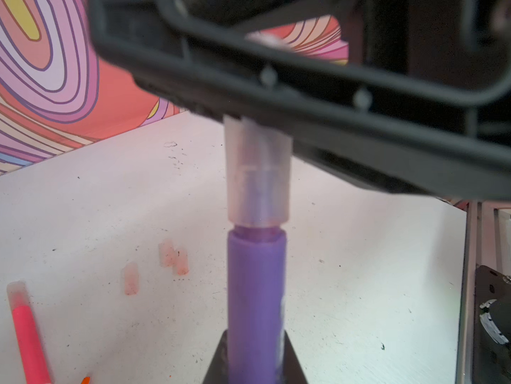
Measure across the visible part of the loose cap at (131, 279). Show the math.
True size: about 4.2 cm
Edge pixels: (130, 263), (132, 295)
Apparent size = sqrt((132 - 130)^2 + (295 - 263)^2) = 32 px
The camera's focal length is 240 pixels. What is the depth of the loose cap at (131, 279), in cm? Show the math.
Distance = focal length * true size / apparent size = 240 * 4.2 / 32 = 31.5 cm
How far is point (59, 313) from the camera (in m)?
0.27
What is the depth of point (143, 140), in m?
0.55
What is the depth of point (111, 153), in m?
0.50
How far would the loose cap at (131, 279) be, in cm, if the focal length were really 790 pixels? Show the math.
Distance = focal length * true size / apparent size = 790 * 4.2 / 32 = 103.7 cm
